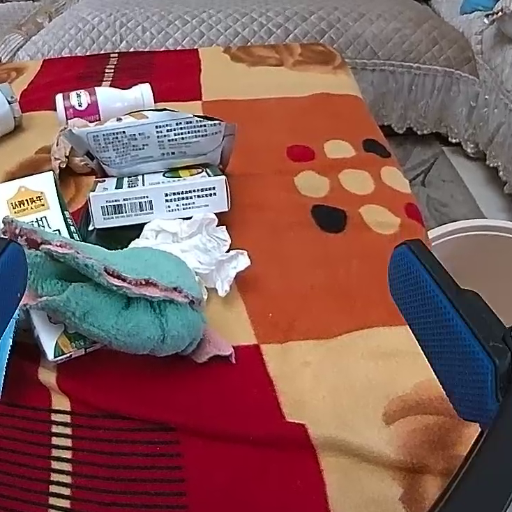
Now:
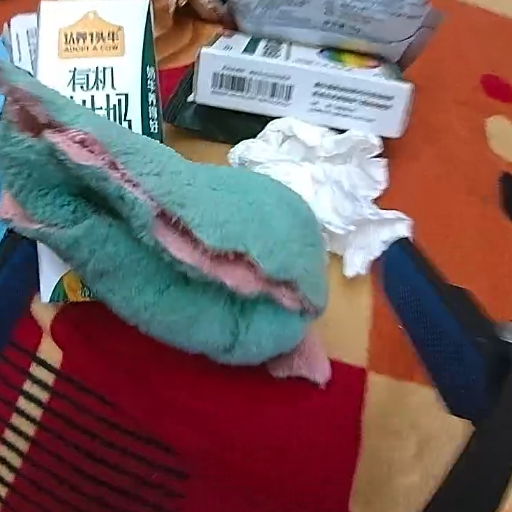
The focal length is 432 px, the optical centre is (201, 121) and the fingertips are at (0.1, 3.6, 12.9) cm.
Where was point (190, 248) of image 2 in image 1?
[123, 282]
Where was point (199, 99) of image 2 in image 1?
[96, 225]
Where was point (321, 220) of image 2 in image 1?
[192, 268]
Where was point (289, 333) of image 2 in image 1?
[191, 320]
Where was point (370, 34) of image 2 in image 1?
[192, 153]
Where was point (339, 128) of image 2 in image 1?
[187, 216]
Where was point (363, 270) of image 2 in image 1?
[230, 290]
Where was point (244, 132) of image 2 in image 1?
[130, 238]
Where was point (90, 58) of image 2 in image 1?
[30, 214]
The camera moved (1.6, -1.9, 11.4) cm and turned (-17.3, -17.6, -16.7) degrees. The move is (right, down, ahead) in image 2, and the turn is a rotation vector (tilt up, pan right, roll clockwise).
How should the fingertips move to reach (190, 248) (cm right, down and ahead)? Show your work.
Match in image 1: (123, 282)
Lens distortion: too large to triangulate
Depth ≈ 9.7 cm
Right of the camera = (x - centre x) * depth / focal length = (190 - 201) * 9.7 / 432 = -0.2 cm
Down from the camera = (y - centre y) * depth / focal length = (248 - 121) * 9.7 / 432 = 2.9 cm
From the fingertips = (right, down, depth) - fingertips = (-0.2, 2.9, 9.7) - (0.1, 3.6, 12.9) = (-0.3, -0.7, -3.2) cm
Would the fingertips close on that exact spot? maybe
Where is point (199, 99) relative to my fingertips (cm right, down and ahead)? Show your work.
Match in image 1: (96, 225)
Lens distortion: too large to triangulate
Depth ≈ 20.8 cm
Right of the camera = (x - centre x) * depth / focal length = (199 - 201) * 20.8 / 432 = -0.1 cm
Down from the camera = (y - centre y) * depth / focal length = (99 - 121) * 20.8 / 432 = -1.1 cm
From the fingertips = (right, down, depth) - fingertips = (-0.1, -1.1, 20.8) - (0.1, 3.6, 12.9) = (-0.2, -4.7, 7.9) cm
Would the fingertips close on that exact spot? no
